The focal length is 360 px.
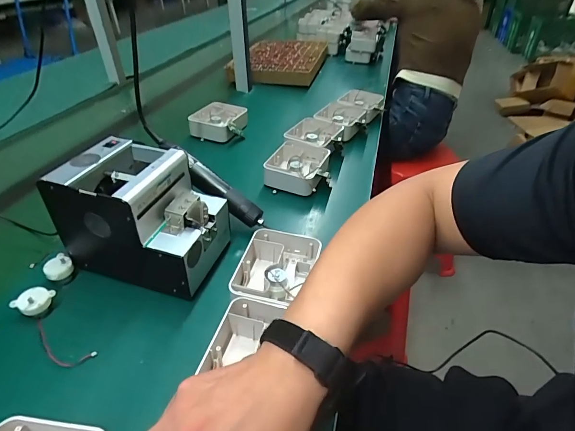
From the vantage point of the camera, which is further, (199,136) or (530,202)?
(199,136)

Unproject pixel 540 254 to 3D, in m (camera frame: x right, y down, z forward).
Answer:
(0.205, 0.032, 0.287)

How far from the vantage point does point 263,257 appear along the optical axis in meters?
0.514

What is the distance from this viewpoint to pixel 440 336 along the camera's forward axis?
125.6cm

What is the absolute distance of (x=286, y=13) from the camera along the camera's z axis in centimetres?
248.8

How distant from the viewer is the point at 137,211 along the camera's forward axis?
0.403 metres

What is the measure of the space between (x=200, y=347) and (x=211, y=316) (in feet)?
0.135

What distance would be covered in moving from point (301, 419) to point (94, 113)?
1179 millimetres

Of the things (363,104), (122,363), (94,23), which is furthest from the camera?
(94,23)

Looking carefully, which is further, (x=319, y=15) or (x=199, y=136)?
(x=319, y=15)

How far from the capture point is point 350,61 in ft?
4.475

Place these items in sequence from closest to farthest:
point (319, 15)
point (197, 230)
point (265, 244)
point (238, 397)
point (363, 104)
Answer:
1. point (238, 397)
2. point (197, 230)
3. point (265, 244)
4. point (363, 104)
5. point (319, 15)

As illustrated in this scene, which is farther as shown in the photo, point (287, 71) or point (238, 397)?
point (287, 71)

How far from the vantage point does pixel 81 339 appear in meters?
0.411

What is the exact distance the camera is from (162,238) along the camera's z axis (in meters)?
0.434

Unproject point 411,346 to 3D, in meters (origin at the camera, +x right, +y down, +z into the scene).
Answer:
(0.447, 0.471, 1.283)

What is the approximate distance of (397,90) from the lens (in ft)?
4.087

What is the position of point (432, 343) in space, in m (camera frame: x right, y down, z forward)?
(0.508, 0.449, 1.250)

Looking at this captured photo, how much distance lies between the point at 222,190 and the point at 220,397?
1.205 feet

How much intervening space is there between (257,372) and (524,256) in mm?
236

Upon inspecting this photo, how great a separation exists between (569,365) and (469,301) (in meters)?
0.321

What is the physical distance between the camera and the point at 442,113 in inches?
47.55

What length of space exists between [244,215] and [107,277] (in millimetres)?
207
